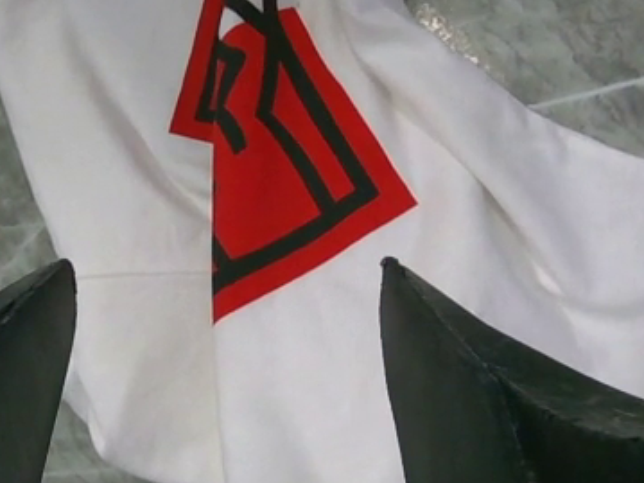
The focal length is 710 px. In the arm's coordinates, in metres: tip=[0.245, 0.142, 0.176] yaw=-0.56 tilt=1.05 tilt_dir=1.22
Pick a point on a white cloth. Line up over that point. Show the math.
White cloth: pixel (643, 277)
Where the gripper would land: (350, 285)
Error right in the image ~ 0.104 m
Error up in the image ~ 0.004 m
Image right, in the arm's axes = (cos(yaw), sin(yaw)) = (cos(-0.56), sin(-0.56)) = (0.847, -0.531)
Image up, in the arm's axes = (-sin(yaw), cos(yaw)) = (0.531, 0.847)
Move = error right * image right + error up * image up = 0.104 * (0.847, -0.531) + 0.004 * (0.531, 0.847) = (0.090, -0.052) m
New position = tip + move = (0.245, 0.142) + (0.090, -0.052) = (0.335, 0.090) m
Length of the move = sqrt(0.090**2 + (-0.052)**2) = 0.104 m
Already lined up (within 0.02 m)? 0.104 >= 0.02, so no
